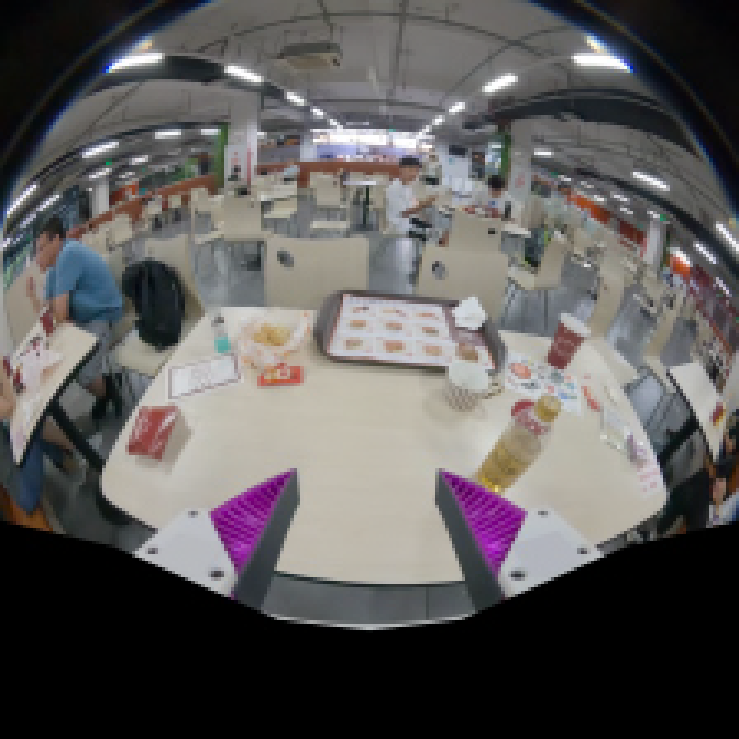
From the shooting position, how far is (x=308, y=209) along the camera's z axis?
4.995m

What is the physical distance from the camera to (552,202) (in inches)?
185.33

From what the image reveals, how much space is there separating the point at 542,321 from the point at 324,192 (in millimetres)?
3285

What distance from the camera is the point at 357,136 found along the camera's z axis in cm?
546.1

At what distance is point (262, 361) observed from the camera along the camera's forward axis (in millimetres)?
529

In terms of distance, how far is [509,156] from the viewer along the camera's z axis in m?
4.551

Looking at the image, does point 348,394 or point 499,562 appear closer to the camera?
point 499,562

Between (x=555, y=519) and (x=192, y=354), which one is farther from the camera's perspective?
(x=192, y=354)

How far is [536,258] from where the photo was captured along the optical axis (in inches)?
84.87

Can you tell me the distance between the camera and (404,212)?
2295mm

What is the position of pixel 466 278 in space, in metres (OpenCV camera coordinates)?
(0.331, -0.309, 0.929)

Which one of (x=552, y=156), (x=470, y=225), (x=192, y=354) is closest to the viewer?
(x=192, y=354)

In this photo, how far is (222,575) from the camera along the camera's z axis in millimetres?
56

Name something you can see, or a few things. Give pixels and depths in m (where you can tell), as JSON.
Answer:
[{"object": "small clear bottle", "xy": [225, 341]}, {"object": "pale table", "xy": [348, 447], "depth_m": 0.438}, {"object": "tall cup-like container", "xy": [516, 437], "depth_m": 0.313}, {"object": "paper sheet", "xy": [206, 377], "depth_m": 0.522}, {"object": "bowl", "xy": [272, 334], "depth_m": 0.583}, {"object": "red packet", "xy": [153, 430], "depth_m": 0.372}]

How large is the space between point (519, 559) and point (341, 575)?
1.009 ft

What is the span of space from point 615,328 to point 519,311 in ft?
6.141

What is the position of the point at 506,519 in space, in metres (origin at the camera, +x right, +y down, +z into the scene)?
(0.053, 0.059, 0.092)

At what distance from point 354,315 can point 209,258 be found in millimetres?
3516
